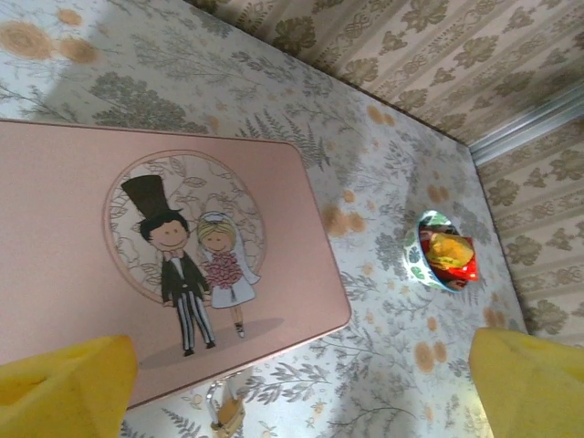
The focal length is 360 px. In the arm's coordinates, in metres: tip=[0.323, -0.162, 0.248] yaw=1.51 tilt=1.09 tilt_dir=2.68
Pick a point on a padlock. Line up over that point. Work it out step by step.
Padlock: at (226, 415)
Going straight down, the gripper lands at: (145, 385)
Gap right in the picture ~ 0.083 m
Gap up in the picture ~ -0.015 m
Picture right, in the arm's axes = (cos(yaw), sin(yaw)) = (cos(1.51), sin(1.51)) = (0.061, 0.998)
Picture up, in the arm's axes = (-sin(yaw), cos(yaw)) = (-0.998, 0.061)
Move = gap right * picture right + gap up * picture up = 0.083 * (0.061, 0.998) + (-0.015) * (-0.998, 0.061) = (0.020, 0.082) m
New position = tip + move = (0.323, -0.162) + (0.020, 0.082) = (0.343, -0.080) m
Length of the move = sqrt(0.020**2 + 0.082**2) = 0.084 m
Already lined up (within 0.02 m)? 0.084 >= 0.02, so no
